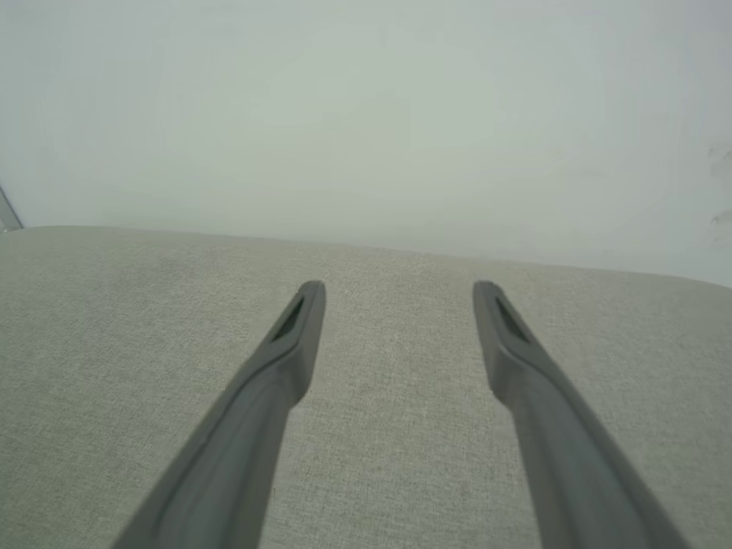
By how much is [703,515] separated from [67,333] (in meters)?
0.503

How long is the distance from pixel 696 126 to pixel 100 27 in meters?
0.903

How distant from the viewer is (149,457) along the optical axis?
246 millimetres

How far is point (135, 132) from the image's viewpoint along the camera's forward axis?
0.677 meters

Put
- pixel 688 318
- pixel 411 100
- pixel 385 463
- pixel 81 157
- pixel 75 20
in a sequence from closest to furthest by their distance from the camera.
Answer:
pixel 385 463 → pixel 688 318 → pixel 411 100 → pixel 75 20 → pixel 81 157

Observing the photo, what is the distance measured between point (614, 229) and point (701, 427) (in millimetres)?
390

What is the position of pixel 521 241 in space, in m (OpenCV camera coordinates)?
(0.259, -0.056, 0.599)

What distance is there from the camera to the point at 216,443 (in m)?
0.064

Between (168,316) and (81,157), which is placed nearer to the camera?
(168,316)

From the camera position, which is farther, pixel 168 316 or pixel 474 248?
pixel 474 248

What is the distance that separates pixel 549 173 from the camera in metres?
0.536

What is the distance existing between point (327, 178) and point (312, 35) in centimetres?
20.7

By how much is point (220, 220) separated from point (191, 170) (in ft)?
0.331

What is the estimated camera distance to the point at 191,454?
63mm

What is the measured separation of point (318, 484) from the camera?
22.5 centimetres

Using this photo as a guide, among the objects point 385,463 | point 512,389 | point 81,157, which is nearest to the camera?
point 512,389

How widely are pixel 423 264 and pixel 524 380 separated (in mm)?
373

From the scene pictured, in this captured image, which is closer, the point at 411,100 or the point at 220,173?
the point at 411,100

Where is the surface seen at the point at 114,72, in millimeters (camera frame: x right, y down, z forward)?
(-417, -336, 626)

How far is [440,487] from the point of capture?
218mm

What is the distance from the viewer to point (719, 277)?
0.544 meters

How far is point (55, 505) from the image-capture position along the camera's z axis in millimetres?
227

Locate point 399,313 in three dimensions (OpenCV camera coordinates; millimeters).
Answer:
(32, 37, 354)
